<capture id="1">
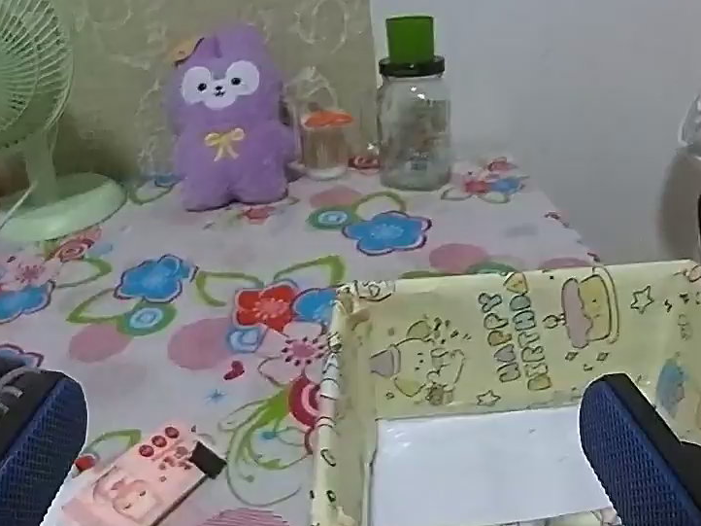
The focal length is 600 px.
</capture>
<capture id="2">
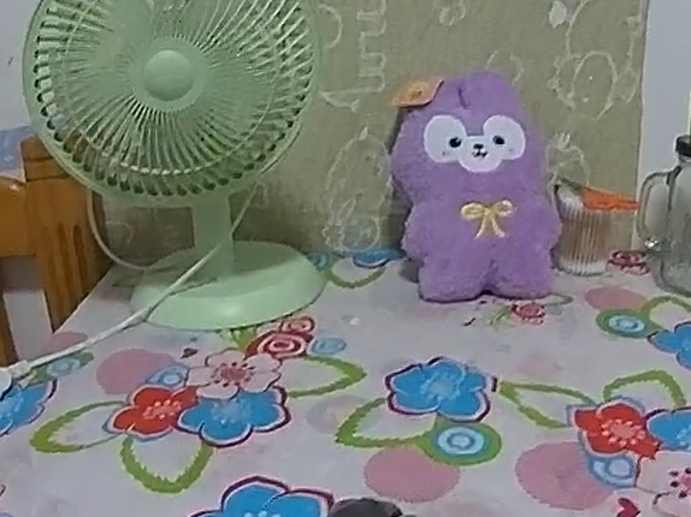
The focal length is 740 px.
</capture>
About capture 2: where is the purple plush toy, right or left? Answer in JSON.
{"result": "right"}
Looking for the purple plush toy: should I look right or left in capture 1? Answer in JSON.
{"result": "left"}
